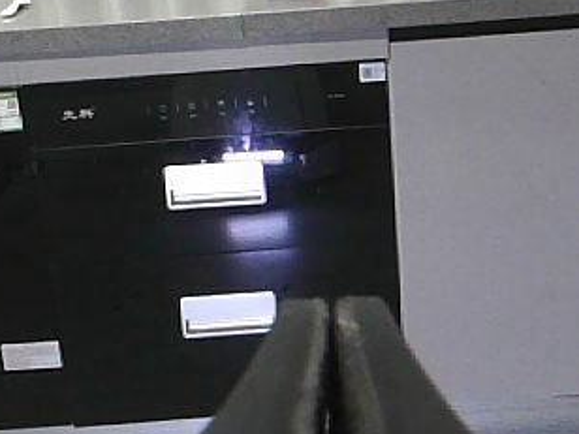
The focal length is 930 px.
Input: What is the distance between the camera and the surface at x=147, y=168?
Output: approximately 1.52m
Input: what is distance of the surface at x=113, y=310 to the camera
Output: approximately 1.62m
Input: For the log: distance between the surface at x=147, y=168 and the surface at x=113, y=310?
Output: approximately 0.27m
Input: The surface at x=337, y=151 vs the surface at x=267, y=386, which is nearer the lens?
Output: the surface at x=267, y=386
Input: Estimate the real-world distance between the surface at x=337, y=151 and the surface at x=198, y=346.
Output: approximately 0.44m
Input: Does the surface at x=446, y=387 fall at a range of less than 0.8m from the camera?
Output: nope
